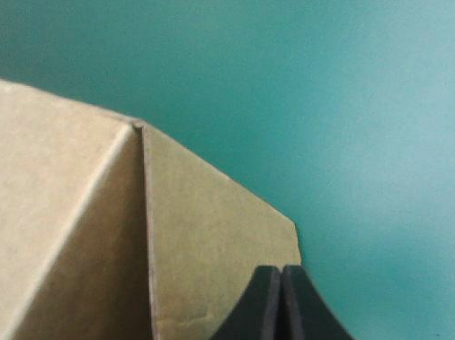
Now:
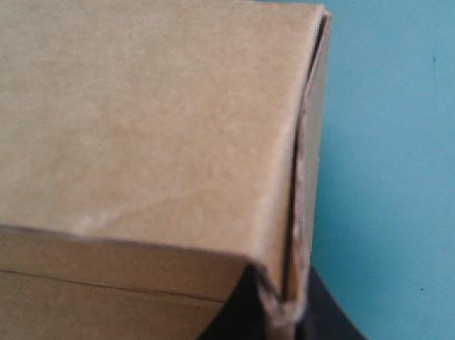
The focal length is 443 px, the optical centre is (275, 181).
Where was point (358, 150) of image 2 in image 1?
[373, 212]
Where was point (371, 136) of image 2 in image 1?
[386, 200]
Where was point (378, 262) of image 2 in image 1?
[387, 321]
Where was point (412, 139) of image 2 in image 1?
[425, 205]
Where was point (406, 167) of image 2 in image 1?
[418, 231]
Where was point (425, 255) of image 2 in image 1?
[434, 318]
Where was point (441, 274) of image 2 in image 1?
[449, 339]
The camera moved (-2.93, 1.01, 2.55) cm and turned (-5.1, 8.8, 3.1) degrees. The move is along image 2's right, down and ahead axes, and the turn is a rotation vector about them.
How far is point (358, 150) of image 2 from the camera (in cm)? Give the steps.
Match in image 1: (373, 212)
Lens distortion: small
With the camera's turn undone = (373, 212) rotated by (5.1, -8.8, -3.1) degrees = (304, 169)
Shift in x = 304 - 358 = -54 px
Pixels from centre = 304 - 275 = 29 px
Depth = (focal length × move right - pixels from centre × move ahead) / shift = (443 × (-2.93) - 29 × 2.55) / (-54) = (-1297.99 - 73.95) / (-54) = -1371.94 / (-54) = 25.4 cm
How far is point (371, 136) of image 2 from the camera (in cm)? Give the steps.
Match in image 1: (386, 200)
Lens distortion: small
With the camera's turn undone = (386, 200) rotated by (5.1, -8.8, -3.1) degrees = (316, 156)
Shift in x = 316 - 371 = -55 px
Pixels from centre = 316 - 275 = 41 px
Depth = (focal length × move right - pixels from centre × move ahead) / shift = (443 × (-2.93) - 41 × 2.55) / (-55) = (-1297.99 - 104.55) / (-55) = -1402.54 / (-55) = 25.5 cm
